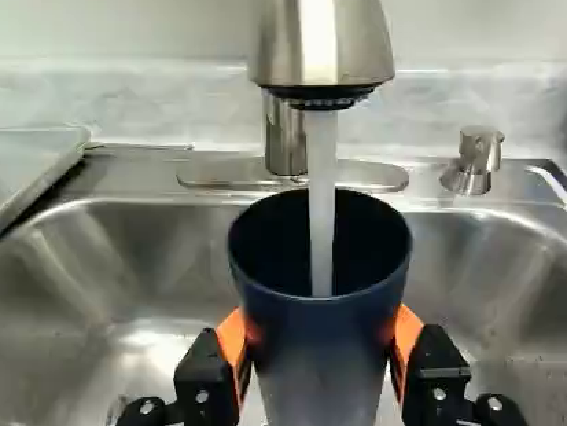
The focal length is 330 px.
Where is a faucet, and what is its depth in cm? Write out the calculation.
Position in the image: (321, 55)
Opposite edges: (251, 49), (384, 24)
Size in pixels = √((384 - 251)² + (49 - 24)²) = 135 px
True size ≈ 4.5 cm
Distance = focal length · true size / size in pixels = 330 · 4.5 / 135 = 11.0 cm
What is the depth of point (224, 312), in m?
0.446
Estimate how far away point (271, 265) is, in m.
0.156
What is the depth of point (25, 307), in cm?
32.8
